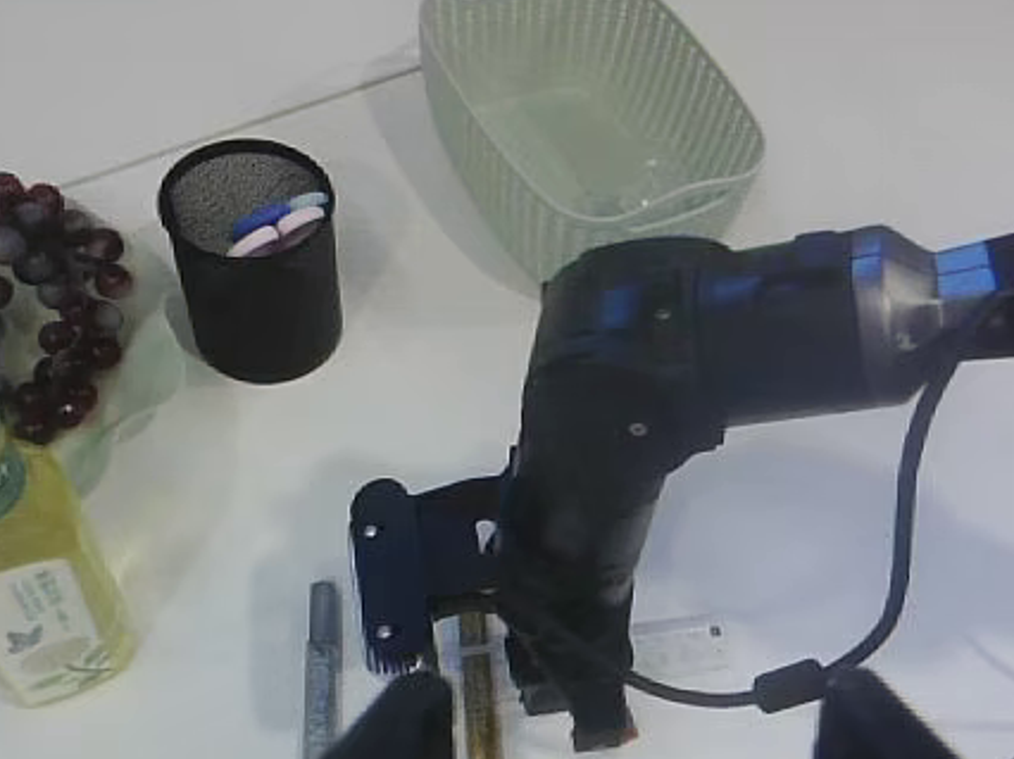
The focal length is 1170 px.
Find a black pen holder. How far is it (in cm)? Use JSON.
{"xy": [253, 265], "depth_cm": 56.2}
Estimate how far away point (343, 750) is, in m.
0.098
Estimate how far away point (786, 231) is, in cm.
76.5
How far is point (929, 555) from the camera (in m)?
0.645
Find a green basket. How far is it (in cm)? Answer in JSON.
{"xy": [589, 110], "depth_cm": 79.7}
